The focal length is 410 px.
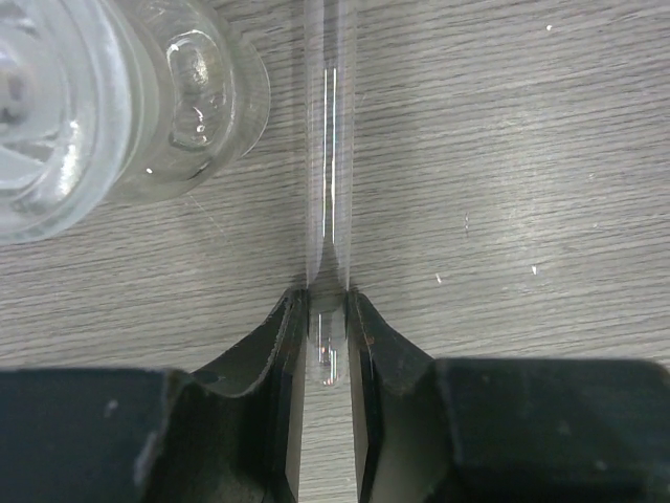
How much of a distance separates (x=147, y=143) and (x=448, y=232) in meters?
0.103

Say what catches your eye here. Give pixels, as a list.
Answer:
- small clear glass beaker [95, 105]
- clear test tube [331, 188]

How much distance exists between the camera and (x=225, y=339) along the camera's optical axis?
0.520ft

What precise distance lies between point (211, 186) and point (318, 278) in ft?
0.160

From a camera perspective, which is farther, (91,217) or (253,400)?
(91,217)

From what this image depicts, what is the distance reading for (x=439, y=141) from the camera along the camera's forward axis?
13.4 cm

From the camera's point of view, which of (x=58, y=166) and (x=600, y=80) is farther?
(x=600, y=80)

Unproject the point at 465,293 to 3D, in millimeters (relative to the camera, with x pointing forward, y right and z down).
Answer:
(152, 48, 15)

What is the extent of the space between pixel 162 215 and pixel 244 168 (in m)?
0.034

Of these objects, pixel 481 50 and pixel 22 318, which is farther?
pixel 22 318

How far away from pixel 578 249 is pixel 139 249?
157mm

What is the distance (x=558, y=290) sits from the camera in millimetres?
151

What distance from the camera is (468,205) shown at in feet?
0.461

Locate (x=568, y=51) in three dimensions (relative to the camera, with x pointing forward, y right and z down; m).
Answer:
(0.124, 0.071, -0.062)

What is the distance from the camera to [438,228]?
14.3 centimetres

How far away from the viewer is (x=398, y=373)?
0.078 m

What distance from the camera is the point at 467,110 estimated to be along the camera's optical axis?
0.428 feet

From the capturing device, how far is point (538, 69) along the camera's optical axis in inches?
4.97
